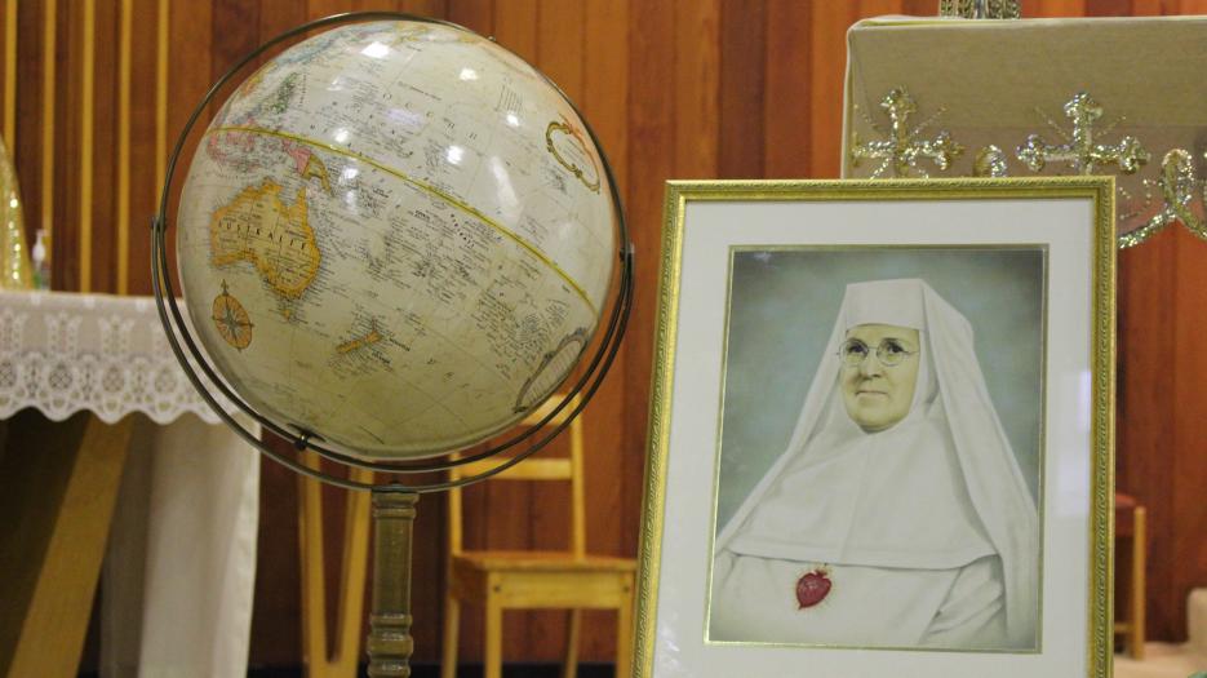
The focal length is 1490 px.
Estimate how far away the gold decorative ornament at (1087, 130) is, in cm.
207.4
